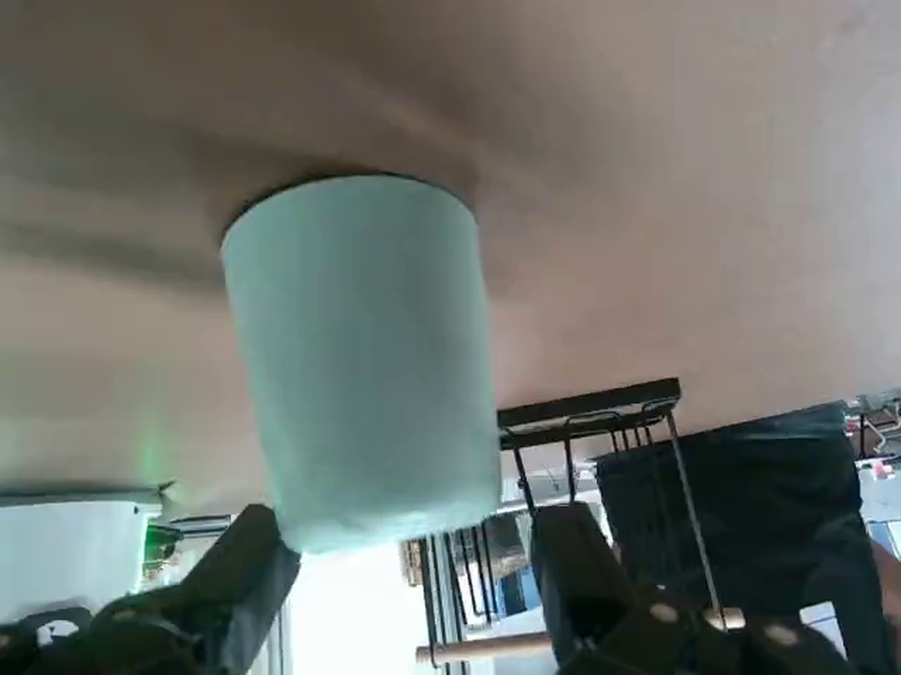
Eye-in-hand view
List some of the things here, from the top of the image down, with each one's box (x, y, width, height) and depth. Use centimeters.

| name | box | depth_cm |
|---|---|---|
| white container | [221, 176, 279, 377] | 12.0 |
| black cloth | [597, 404, 300, 270] | 70.7 |

